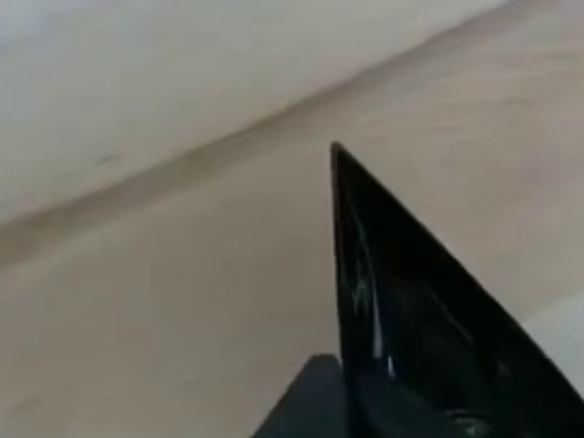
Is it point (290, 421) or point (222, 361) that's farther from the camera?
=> Point (222, 361).
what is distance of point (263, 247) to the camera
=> 11.7cm.
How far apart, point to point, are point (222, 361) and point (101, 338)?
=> 2.0cm.
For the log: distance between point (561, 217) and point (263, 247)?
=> 5.2cm.
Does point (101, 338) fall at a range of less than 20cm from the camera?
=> Yes.
